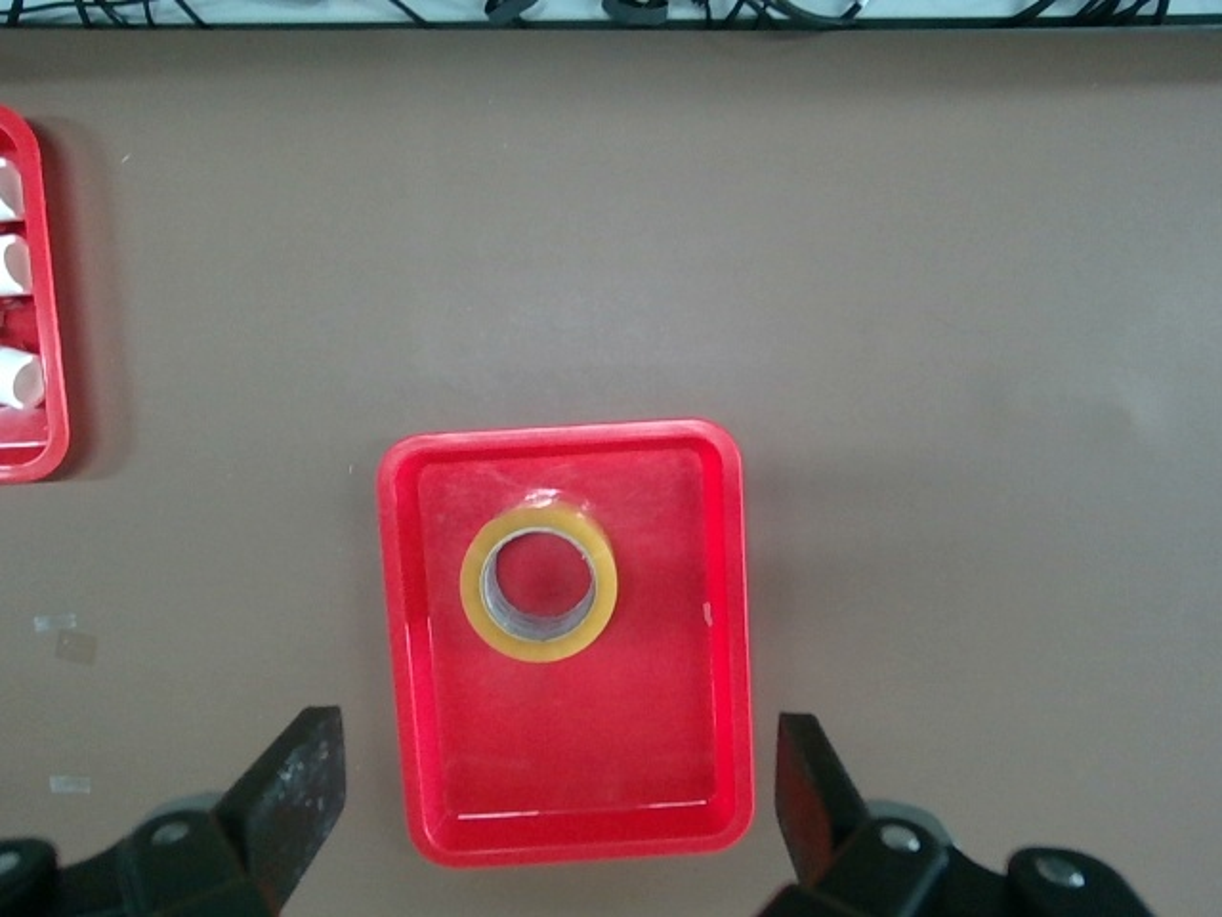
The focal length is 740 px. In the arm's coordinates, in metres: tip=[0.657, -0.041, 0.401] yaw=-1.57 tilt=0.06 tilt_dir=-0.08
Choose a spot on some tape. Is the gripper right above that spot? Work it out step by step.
Tape: pixel (527, 639)
Going straight down, the gripper lands at: (594, 508)
Error right in the image ≈ -0.048 m
Error up in the image ≈ -0.087 m
Image right, in the arm's axes = (cos(yaw), sin(yaw)) = (cos(-1.57), sin(-1.57)) = (0.001, -1.000)
Image up, in the arm's axes = (-sin(yaw), cos(yaw)) = (1.000, 0.001)
Move = error right × image right + error up × image up = -0.048 × (0.001, -1.000) + (-0.087) × (1.000, 0.001) = (-0.087, 0.048) m
New position = tip + move = (0.657, -0.041) + (-0.087, 0.048) = (0.570, 0.007) m
Distance to move = √((-0.087)² + 0.048²) = 0.099 m
Lined up (within 0.02 m)? 0.099 ≥ 0.02, so no
